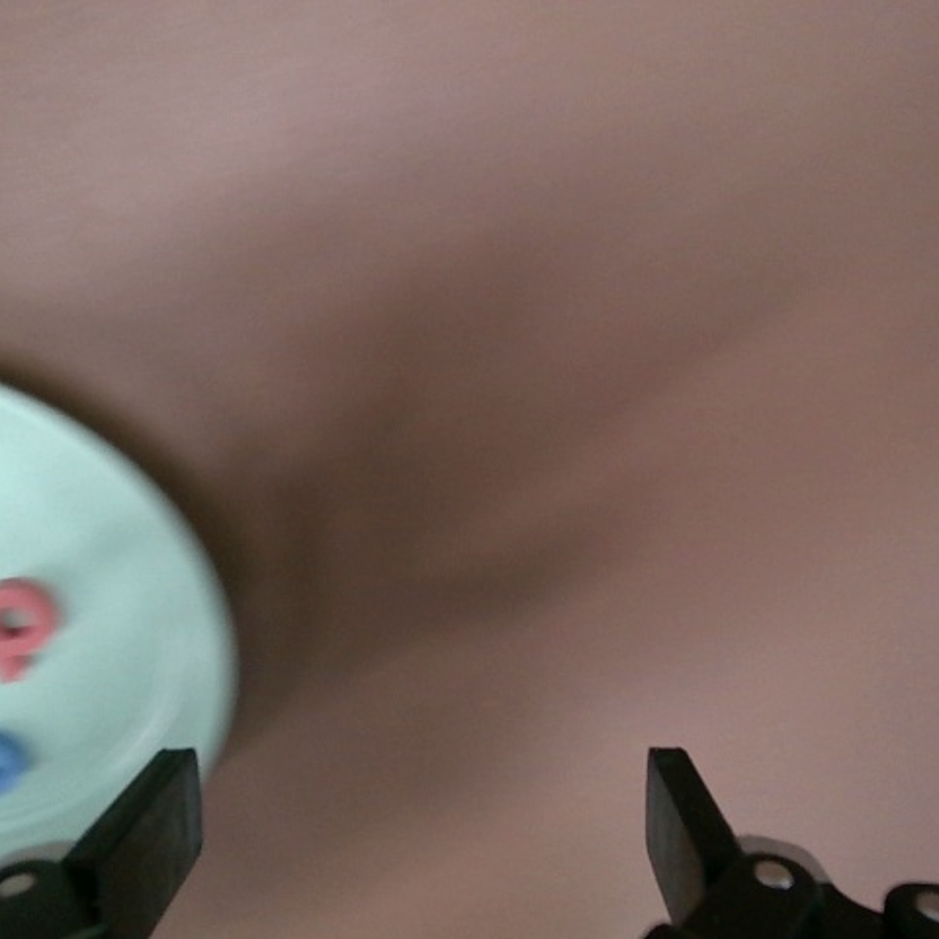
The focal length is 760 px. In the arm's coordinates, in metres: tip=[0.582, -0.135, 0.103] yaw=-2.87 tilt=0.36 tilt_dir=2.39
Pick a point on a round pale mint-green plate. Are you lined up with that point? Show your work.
Round pale mint-green plate: pixel (137, 568)
Spot straight below the gripper: (381, 537)
Error right in the image ≈ -0.078 m
Error up in the image ≈ 0.004 m
Image right, in the arm's axes = (cos(yaw), sin(yaw)) = (cos(-2.87), sin(-2.87)) = (-0.963, -0.268)
Image up, in the arm's axes = (-sin(yaw), cos(yaw)) = (0.268, -0.963)
Move = error right × image right + error up × image up = -0.078 × (-0.963, -0.268) + 0.004 × (0.268, -0.963) = (0.076, 0.017) m
Goal = tip + move = (0.582, -0.135) + (0.076, 0.017) = (0.658, -0.118) m
Distance to move = √(0.076² + 0.017²) = 0.078 m
Lined up (within 0.02 m)? 0.078 ≥ 0.02, so no
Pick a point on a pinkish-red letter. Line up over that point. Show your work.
Pinkish-red letter: pixel (8, 626)
Spot straight below the gripper: (381, 537)
Error right in the image ≈ -0.121 m
Error up in the image ≈ -0.013 m
Image right, in the arm's axes = (cos(yaw), sin(yaw)) = (cos(-2.87), sin(-2.87)) = (-0.963, -0.268)
Image up, in the arm's axes = (-sin(yaw), cos(yaw)) = (0.268, -0.963)
Move = error right × image right + error up × image up = -0.121 × (-0.963, -0.268) + (-0.013) × (0.268, -0.963) = (0.113, 0.045) m
Goal = tip + move = (0.582, -0.135) + (0.113, 0.045) = (0.695, -0.090) m
Distance to move = √(0.113² + 0.045²) = 0.122 m
Lined up to begin with (within 0.02 m)? 0.122 ≥ 0.02, so no
